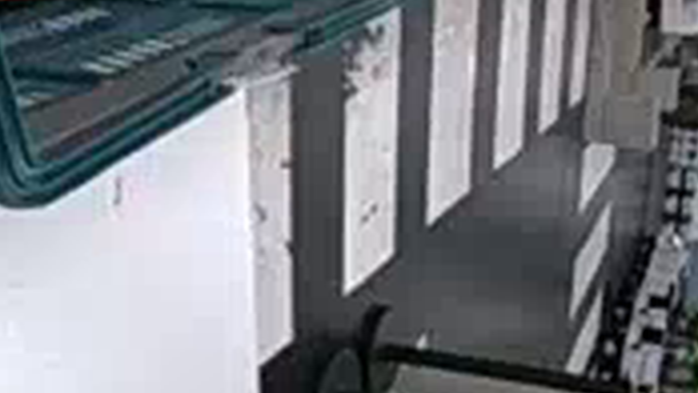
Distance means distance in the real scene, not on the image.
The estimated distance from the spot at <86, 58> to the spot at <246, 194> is 0.31 m.
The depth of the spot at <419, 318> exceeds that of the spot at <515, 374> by 0.64 m.
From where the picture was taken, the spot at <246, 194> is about 0.66 m away.
